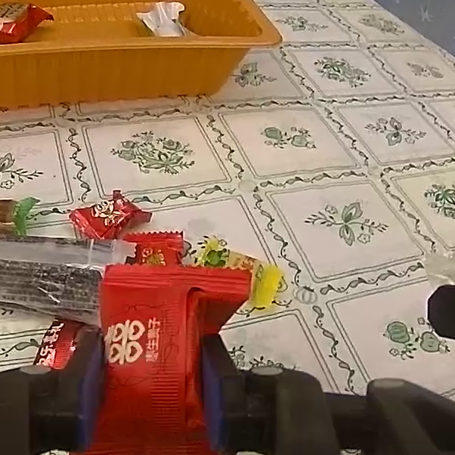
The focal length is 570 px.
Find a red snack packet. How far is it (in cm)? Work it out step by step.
Location: (103, 219)
Opposite edges: (78, 231), (134, 204)
Apparent size = sqrt((134 - 78)^2 + (231 - 204)^2) = 62 px
True size ≈ 3.4 cm
Depth = focal length * true size / apparent size = 570 * 3.4 / 62 = 31.3 cm
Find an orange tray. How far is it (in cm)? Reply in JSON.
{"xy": [95, 52], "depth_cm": 35.9}
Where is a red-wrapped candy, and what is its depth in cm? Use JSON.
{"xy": [159, 311], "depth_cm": 14.7}
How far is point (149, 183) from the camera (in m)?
0.352
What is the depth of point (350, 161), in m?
0.387
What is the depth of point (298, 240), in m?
0.324
